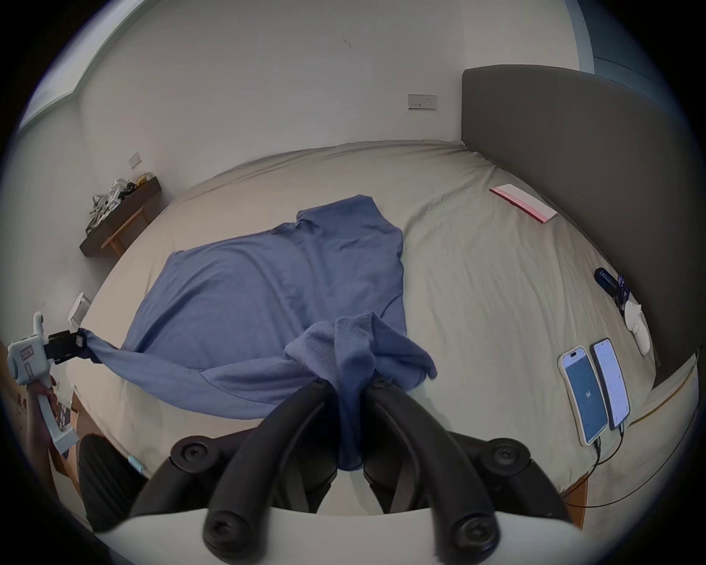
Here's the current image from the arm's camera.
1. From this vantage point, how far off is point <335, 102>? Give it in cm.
approx. 88.8 centimeters
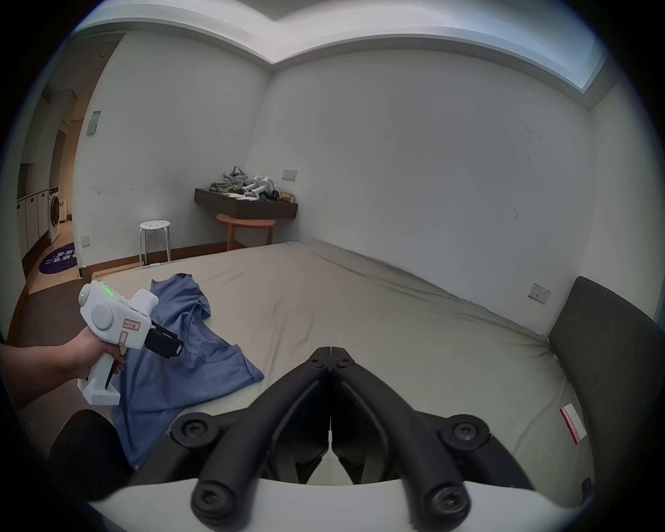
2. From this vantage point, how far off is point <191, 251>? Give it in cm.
approx. 177.5 centimeters
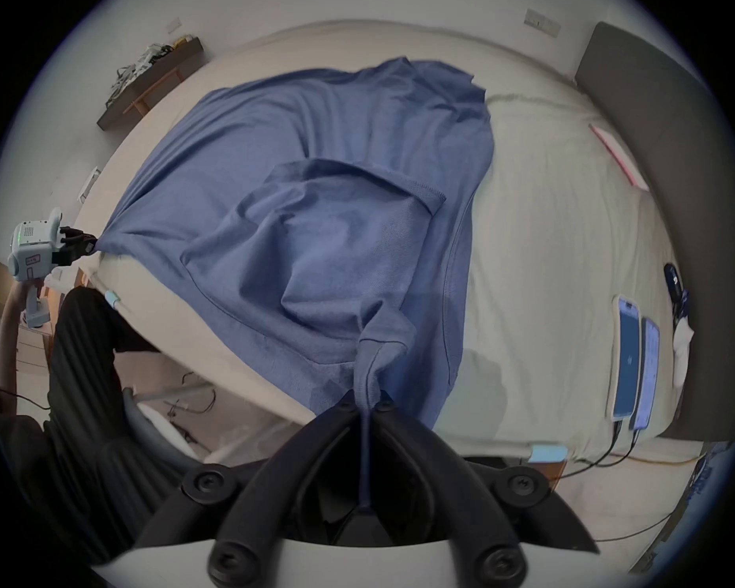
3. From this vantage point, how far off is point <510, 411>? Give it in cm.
approx. 15.6 centimeters
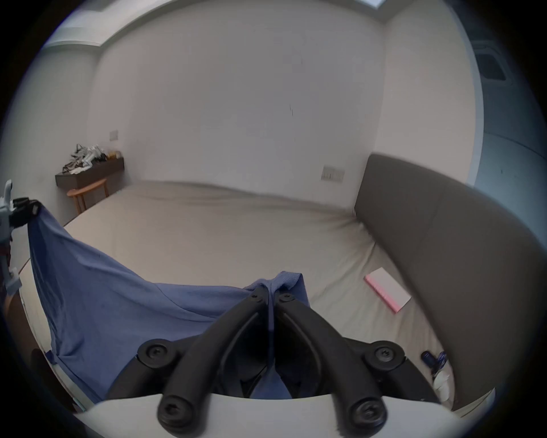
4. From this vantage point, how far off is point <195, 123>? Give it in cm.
approx. 99.8 centimeters
